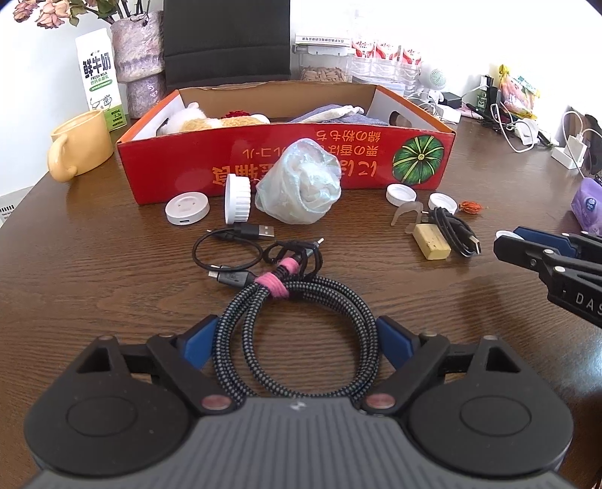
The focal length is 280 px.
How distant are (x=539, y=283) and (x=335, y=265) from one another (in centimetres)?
20.0

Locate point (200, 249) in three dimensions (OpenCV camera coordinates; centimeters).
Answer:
(-7.7, -0.1, 21.0)

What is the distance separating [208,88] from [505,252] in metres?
0.44

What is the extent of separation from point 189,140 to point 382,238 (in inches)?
7.12

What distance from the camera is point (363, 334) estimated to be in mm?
145

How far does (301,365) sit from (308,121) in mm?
249

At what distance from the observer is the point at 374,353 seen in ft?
0.44

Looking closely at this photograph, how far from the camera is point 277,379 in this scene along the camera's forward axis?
141 millimetres

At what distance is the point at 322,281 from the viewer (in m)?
0.17

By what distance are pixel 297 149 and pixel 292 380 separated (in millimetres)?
155

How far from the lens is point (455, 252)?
214 millimetres

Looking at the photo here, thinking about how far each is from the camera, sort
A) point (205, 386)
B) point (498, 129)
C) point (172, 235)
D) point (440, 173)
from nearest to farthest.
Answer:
point (205, 386)
point (172, 235)
point (440, 173)
point (498, 129)

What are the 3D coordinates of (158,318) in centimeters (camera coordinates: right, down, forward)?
(-9.2, 4.4, 16.4)

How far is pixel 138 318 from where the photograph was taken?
0.16 m

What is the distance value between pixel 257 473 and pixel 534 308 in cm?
24.5

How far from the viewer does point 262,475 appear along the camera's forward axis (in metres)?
0.04

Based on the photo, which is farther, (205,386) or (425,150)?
(425,150)

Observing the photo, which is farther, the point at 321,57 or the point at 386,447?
the point at 321,57

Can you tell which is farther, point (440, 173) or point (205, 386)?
point (440, 173)

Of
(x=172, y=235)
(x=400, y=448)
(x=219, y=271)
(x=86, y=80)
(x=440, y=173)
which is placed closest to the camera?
(x=400, y=448)

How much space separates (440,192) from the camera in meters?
0.29

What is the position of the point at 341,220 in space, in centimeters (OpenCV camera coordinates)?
(3.6, -2.7, 23.9)

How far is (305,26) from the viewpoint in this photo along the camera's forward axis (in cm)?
49.1
